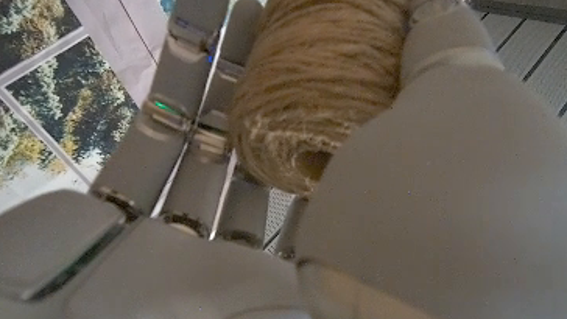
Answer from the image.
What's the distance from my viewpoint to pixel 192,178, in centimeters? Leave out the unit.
11.3
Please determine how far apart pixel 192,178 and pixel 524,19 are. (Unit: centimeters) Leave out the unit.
235.8
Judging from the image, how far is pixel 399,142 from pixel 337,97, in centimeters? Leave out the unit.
3.5
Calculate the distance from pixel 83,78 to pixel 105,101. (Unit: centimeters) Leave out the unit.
4.0
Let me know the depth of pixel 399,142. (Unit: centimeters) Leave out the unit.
6.1
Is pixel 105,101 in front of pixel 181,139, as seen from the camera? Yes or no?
No.
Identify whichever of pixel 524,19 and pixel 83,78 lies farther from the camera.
pixel 524,19
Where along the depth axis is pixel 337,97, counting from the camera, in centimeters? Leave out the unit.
9.2
